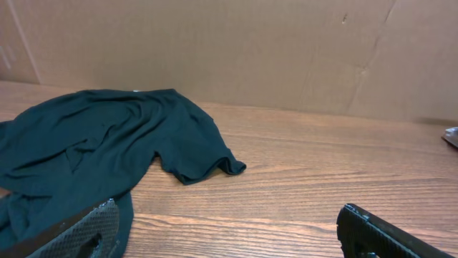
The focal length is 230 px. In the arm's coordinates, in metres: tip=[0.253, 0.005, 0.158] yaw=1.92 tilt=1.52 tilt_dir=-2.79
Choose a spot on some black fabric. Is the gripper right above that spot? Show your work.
Black fabric: at (81, 144)
Spot straight below the gripper: below the image
Error right in the image ≈ -0.217 m
Error up in the image ≈ 0.239 m
Image right, in the arm's axes = (cos(yaw), sin(yaw)) = (cos(1.92), sin(1.92)) = (-0.342, 0.940)
Image up, in the arm's axes = (-sin(yaw), cos(yaw)) = (-0.940, -0.342)
Move = error right × image right + error up × image up = -0.217 × (-0.342, 0.940) + 0.239 × (-0.940, -0.342) = (-0.150, -0.286) m
New position = tip + move = (0.253, 0.005) + (-0.150, -0.286) = (0.103, -0.281) m
Length of the move = √((-0.150)² + (-0.286)²) = 0.323 m
Lined up (within 0.02 m)? 0.323 ≥ 0.02, so no
